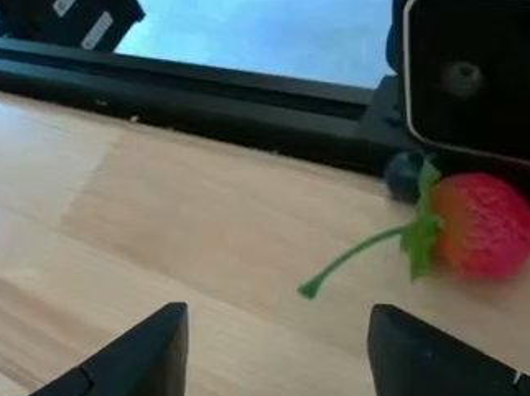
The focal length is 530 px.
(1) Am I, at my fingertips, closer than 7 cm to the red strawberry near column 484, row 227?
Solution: yep
